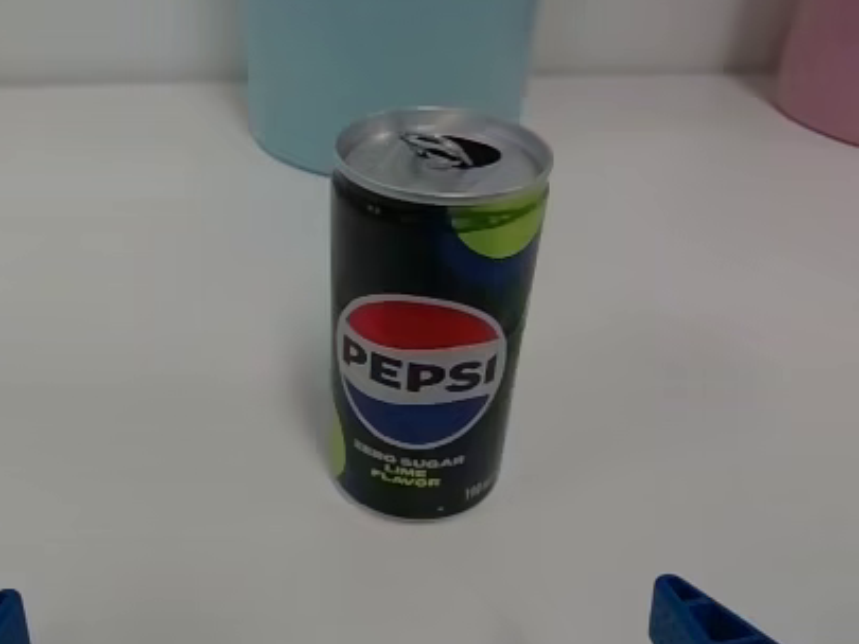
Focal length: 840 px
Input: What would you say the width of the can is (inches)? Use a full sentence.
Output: The estimated width of the can is 1.9 inches.
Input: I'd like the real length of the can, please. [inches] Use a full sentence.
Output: The physical length of the can comes to roughly 4.4 inches.
